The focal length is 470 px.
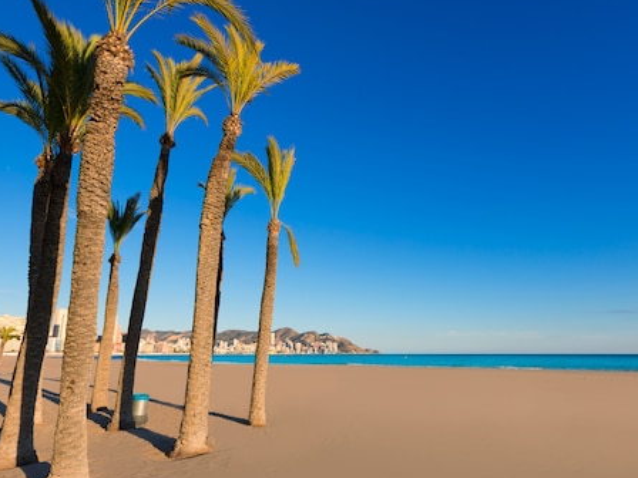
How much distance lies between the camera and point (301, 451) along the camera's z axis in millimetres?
12113

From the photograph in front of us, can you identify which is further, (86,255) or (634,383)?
(634,383)

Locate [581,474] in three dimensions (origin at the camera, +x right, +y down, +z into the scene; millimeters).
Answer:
(5541, 4973, 9409)

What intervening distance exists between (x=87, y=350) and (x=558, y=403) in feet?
67.4

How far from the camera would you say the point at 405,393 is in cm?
2705

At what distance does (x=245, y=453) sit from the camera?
465 inches

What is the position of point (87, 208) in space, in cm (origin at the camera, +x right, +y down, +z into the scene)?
(-404, -54, 877)

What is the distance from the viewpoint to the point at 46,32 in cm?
1055

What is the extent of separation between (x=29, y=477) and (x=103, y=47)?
8.37 meters

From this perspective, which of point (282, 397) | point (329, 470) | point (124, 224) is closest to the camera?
point (329, 470)

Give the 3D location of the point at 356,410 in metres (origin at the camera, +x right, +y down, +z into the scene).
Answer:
(1.68, 7.33, 20.08)

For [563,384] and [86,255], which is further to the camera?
[563,384]

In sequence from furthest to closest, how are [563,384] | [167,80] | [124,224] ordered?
[563,384] → [124,224] → [167,80]

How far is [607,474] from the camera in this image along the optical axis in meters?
9.39

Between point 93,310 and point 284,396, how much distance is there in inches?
740

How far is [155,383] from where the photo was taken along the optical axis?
35.3 m

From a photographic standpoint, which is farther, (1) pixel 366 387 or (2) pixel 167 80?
(1) pixel 366 387

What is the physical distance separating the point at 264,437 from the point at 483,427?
7190mm

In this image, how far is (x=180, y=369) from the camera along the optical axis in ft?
186

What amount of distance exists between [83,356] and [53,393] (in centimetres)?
2097

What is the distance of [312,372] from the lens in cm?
4933

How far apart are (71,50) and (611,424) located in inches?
766

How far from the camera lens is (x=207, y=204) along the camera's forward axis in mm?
12327
